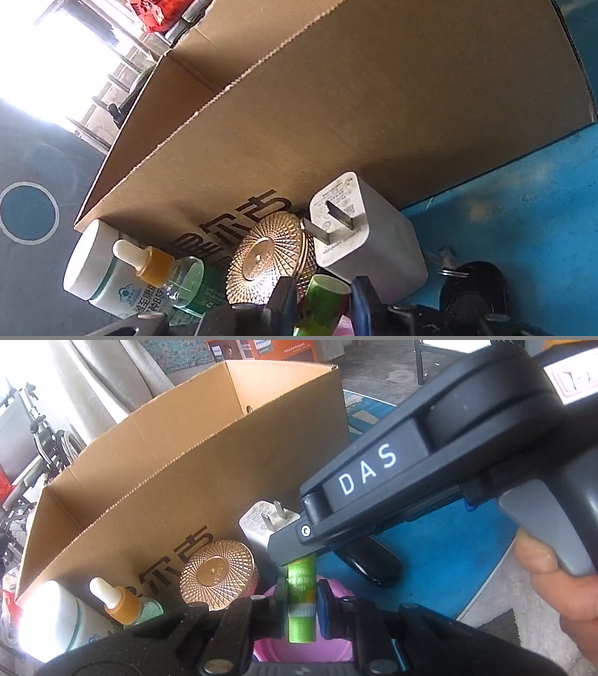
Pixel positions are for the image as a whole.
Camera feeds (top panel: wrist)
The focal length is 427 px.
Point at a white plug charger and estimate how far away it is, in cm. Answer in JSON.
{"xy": [365, 237], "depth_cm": 16.6}
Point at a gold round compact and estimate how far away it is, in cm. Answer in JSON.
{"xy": [267, 264], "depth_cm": 20.6}
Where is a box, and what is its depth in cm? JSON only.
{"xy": [372, 65], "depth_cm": 15.6}
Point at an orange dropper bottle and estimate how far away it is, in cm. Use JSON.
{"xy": [149, 267], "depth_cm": 22.2}
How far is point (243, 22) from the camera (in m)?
0.378
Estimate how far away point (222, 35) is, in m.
0.391
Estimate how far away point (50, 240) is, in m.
1.202
